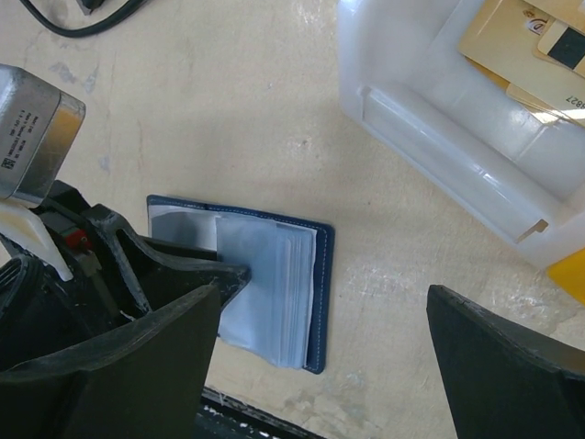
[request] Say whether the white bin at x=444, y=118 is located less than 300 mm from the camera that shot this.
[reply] Yes
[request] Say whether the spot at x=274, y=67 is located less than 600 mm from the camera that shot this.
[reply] Yes
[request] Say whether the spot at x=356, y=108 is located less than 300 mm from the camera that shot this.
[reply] Yes
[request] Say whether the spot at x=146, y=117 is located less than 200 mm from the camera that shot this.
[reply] No
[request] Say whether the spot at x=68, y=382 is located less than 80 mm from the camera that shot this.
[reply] Yes
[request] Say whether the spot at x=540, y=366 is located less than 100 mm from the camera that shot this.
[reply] Yes
